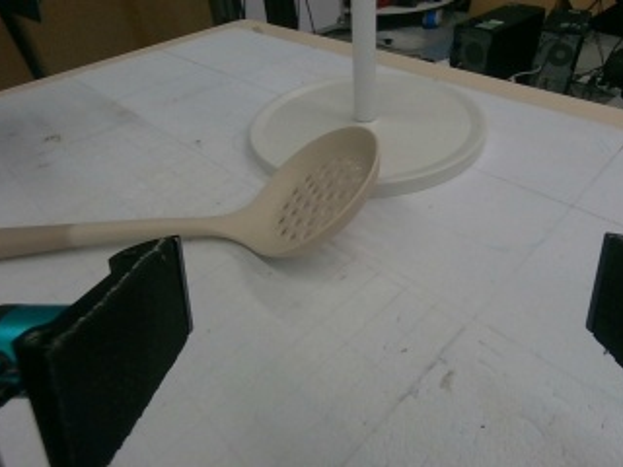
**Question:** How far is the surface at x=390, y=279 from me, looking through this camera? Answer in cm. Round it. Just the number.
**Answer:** 24

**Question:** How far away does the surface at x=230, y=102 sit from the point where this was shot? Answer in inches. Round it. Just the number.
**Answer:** 18

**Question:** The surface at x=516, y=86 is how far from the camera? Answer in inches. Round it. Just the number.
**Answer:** 18

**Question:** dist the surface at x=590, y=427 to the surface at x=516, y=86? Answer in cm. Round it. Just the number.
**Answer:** 39

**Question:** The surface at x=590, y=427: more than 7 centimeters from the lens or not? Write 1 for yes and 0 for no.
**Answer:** 1

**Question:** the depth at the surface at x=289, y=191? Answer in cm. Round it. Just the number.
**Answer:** 30

